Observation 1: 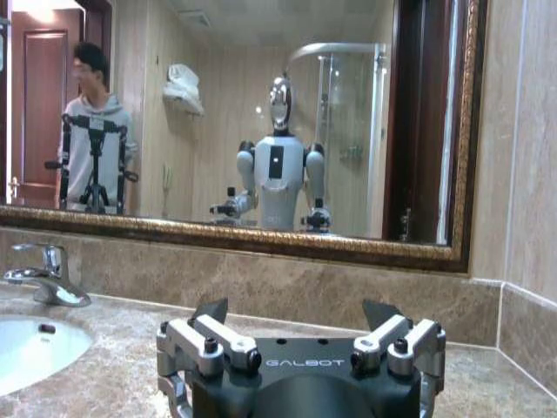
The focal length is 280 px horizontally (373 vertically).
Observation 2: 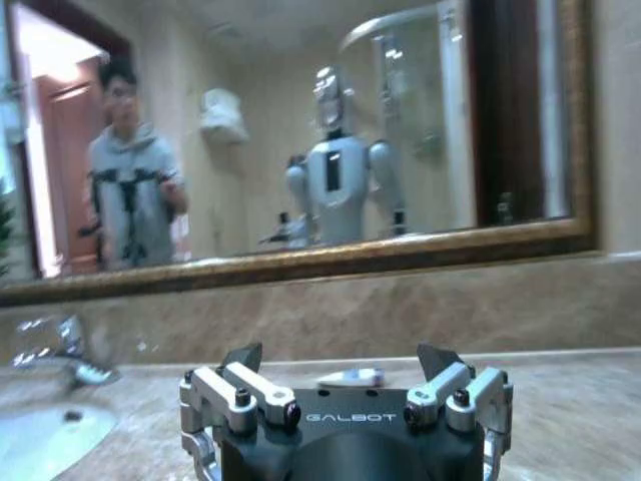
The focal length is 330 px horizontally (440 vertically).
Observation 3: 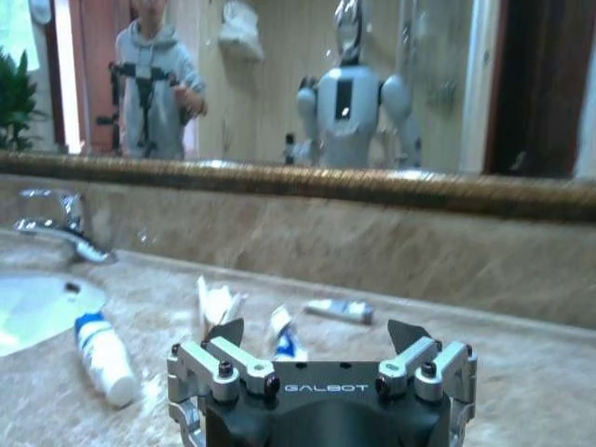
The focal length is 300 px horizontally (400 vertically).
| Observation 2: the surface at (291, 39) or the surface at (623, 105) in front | the surface at (623, 105) |
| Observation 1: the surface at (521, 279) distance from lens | 24.7 inches |
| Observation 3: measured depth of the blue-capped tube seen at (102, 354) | 12.8 inches |
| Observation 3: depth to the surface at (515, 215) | 19.4 inches |
